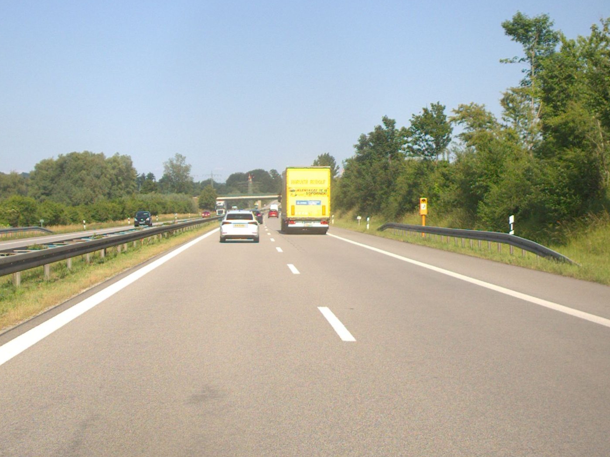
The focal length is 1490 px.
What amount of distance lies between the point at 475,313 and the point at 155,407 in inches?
426

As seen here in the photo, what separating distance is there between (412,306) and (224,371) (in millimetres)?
9246

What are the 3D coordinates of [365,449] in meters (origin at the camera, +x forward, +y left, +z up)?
(9.38, -0.38, -1.38)

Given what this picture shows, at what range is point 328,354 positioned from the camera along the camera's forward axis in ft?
50.0

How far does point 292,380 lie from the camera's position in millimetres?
12953

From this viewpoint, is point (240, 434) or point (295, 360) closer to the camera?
point (240, 434)

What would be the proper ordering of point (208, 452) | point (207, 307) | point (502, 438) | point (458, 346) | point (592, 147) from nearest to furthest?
point (208, 452)
point (502, 438)
point (458, 346)
point (207, 307)
point (592, 147)

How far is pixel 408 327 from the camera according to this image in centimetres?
1870

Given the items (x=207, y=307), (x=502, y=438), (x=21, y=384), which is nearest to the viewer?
(x=502, y=438)

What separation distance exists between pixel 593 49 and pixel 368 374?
48.3 meters

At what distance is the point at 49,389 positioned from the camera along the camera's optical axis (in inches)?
480

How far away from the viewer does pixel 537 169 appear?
229 ft

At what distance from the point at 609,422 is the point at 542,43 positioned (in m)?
67.7

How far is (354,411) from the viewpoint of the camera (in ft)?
36.2

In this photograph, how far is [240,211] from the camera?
2565 inches

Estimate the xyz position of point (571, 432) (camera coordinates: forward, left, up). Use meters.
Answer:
(10.14, -1.80, -1.37)

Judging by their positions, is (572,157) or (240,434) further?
(572,157)

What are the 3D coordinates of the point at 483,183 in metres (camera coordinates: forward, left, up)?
(78.58, -9.35, 2.34)

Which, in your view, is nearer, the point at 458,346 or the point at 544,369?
the point at 544,369

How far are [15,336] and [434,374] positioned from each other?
18.1 ft

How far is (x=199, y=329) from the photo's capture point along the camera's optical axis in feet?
59.7

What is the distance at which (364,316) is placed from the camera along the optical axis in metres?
20.2

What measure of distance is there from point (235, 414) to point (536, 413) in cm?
224
